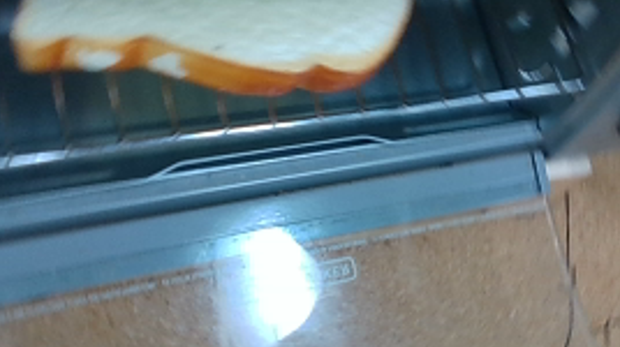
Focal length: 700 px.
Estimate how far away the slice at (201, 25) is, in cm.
24.0
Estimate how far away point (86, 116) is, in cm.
24.9
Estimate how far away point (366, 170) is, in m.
0.331
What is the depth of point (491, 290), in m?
0.417
